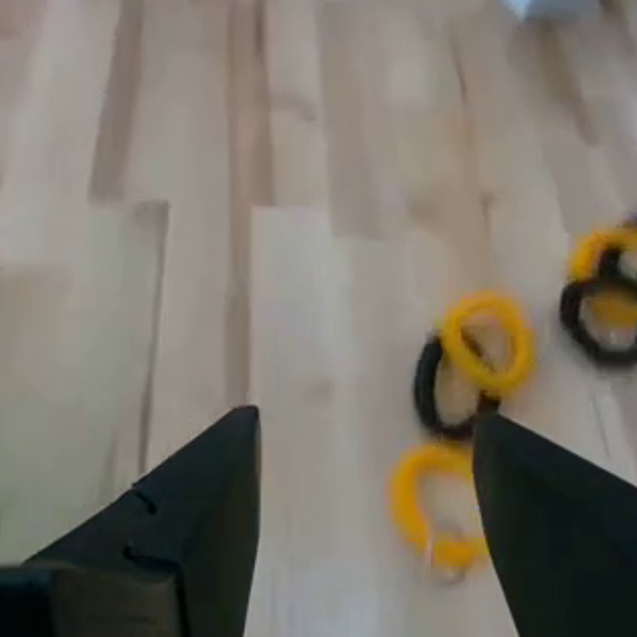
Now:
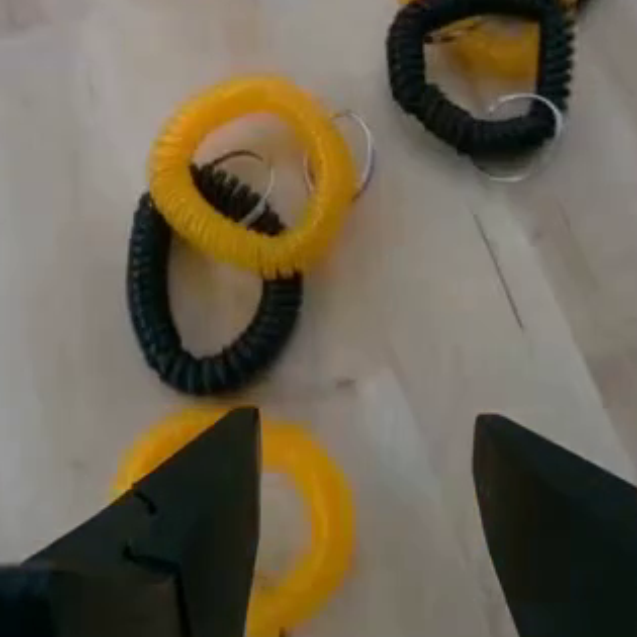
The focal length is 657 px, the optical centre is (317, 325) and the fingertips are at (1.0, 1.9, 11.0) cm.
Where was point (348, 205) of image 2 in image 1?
[530, 369]
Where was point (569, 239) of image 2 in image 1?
out of view
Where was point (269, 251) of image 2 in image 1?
[489, 379]
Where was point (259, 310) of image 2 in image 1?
[479, 407]
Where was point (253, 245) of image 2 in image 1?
[486, 374]
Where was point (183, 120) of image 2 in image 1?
[458, 305]
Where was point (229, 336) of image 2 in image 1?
[459, 416]
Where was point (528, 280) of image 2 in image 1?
[616, 432]
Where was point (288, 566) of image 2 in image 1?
[472, 532]
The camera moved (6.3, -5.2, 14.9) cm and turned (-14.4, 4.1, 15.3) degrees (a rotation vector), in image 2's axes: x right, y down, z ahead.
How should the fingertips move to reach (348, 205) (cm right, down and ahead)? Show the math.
In image 1: (530, 369)
Lens distortion: small
Without the rotation = (530, 369) rotated by (14.4, -4.1, -15.3) degrees = (466, 153)
Shift in x = 466 - 348 = 118 px
Pixels from centre = 466 - 317 = 149 px
Depth = (focal length · move right - pixels from centre · move ahead) / shift = (657 · 6.3 - 149 · 14.9) / 118 = (4139.1 - 2220.1) / 118 = 1919 / 118 = 16.3 cm
Right of the camera = (x - centre x) · depth / focal length = (348 - 317) · 16.3 / 657 = 0.8 cm
Down from the camera = (y - centre y) · depth / focal length = (205 - 325) · 16.3 / 657 = -3.0 cm
From the fingertips = (right, down, depth) - fingertips = (0.8, -3.0, 16.3) - (1.0, 1.9, 11.0) = (-0.2, -4.9, 5.3) cm
Would the fingertips close on that exact spot? no
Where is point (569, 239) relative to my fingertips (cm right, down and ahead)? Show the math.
In image 1: out of view, so can't triangulate
Estimated depth ≈ 17.1 cm
Right of the camera = (x - centre x) · depth / focal length = (569 - 317) · 17.1 / 657 = 6.6 cm
Down from the camera = (y - centre y) · depth / focal length = (239 - 325) · 17.1 / 657 = -2.2 cm
From the fingertips = (right, down, depth) - fingertips = (6.6, -2.2, 17.1) - (1.0, 1.9, 11.0) = (5.6, -4.1, 6.1) cm
Would the fingertips close on that exact spot? no
